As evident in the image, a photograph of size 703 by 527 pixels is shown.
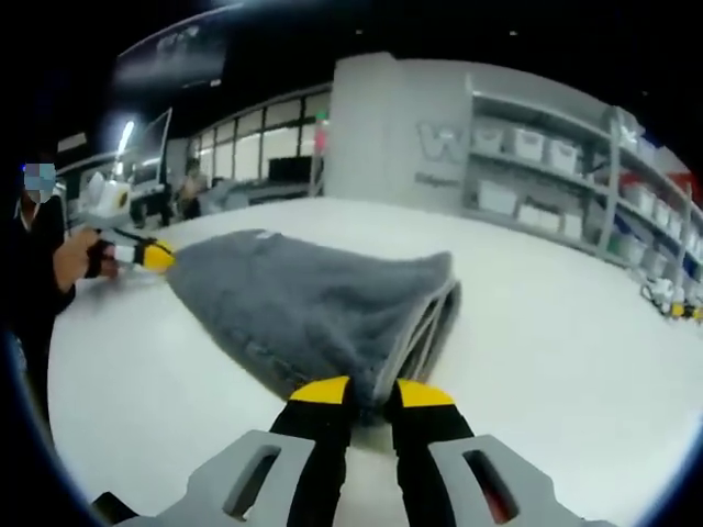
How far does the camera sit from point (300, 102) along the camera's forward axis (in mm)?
3067

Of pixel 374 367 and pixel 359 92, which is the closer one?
pixel 374 367

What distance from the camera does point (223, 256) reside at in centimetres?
22.2

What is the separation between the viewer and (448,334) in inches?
7.55

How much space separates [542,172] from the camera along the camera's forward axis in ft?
5.99

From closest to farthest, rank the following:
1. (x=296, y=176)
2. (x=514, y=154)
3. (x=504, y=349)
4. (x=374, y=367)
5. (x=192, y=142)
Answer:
(x=374, y=367)
(x=504, y=349)
(x=514, y=154)
(x=296, y=176)
(x=192, y=142)

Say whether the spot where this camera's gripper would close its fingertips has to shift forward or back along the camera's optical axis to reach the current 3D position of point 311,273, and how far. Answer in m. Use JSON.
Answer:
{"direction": "forward", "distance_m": 0.066}

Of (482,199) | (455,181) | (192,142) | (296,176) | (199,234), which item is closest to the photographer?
(199,234)

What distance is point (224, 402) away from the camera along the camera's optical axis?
0.11 metres

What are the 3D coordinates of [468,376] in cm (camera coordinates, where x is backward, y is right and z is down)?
(-14.6, 7.3, 7.4)

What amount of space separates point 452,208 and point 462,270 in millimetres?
2361

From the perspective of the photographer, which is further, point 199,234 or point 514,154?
point 514,154

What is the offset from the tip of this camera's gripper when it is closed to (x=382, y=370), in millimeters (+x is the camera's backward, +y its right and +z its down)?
(24, -4, -10)

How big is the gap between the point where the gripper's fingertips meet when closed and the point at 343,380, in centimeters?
3.7

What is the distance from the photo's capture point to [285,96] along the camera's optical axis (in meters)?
2.95

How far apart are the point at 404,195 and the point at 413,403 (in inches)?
106.95

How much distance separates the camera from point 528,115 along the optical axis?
1.41 meters

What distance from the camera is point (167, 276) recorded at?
0.719ft

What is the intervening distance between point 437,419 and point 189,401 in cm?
14.3

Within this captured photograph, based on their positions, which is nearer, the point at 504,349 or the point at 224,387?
the point at 224,387

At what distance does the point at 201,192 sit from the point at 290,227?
259.1 centimetres

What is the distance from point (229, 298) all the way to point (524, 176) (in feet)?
9.07

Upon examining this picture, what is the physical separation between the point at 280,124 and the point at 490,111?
3.41 metres

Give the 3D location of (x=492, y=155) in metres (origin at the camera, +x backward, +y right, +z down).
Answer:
(-1.572, 1.058, -1.002)

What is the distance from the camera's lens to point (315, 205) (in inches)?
34.23

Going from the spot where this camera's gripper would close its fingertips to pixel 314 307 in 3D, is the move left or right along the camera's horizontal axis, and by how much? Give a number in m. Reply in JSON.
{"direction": "left", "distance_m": 0.048}

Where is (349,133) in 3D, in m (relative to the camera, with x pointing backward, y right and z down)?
(-2.444, -0.212, -1.704)
